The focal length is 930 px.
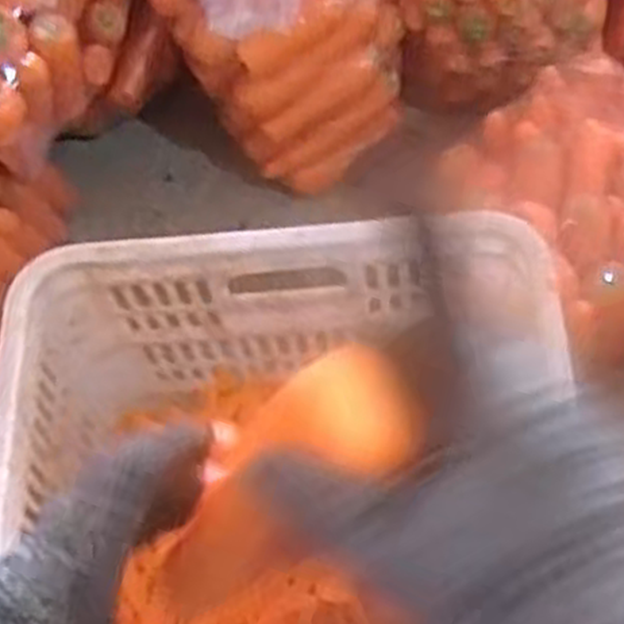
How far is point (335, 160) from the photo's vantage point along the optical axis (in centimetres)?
119.1

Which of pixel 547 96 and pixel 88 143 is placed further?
pixel 88 143

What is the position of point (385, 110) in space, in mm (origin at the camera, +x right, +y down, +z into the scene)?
(88, -236, 1119)

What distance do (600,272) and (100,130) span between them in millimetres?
744

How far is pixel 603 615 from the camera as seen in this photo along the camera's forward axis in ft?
0.806

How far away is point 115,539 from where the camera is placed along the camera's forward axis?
0.991ft

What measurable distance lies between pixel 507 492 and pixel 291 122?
0.885 meters

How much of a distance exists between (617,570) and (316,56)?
851mm

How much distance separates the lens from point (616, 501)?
0.251 metres

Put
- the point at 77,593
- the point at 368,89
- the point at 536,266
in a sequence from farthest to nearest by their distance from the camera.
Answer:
1. the point at 368,89
2. the point at 536,266
3. the point at 77,593

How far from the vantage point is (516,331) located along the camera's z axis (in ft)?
2.466

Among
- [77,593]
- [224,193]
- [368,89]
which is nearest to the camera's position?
[77,593]

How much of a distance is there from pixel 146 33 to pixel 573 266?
609 mm

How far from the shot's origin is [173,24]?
105.1cm

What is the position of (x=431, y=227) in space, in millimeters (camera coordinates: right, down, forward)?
(97, -67, 751)

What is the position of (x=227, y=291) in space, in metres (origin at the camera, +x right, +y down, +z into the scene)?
(-0.070, -0.017, 0.803)

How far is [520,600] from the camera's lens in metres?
0.245

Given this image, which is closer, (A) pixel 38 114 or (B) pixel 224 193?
(A) pixel 38 114

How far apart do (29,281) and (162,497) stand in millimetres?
460

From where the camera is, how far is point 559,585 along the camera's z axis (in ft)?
0.805

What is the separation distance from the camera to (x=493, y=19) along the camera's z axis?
1.036 m

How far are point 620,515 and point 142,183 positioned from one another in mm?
1107

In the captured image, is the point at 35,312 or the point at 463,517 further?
the point at 35,312
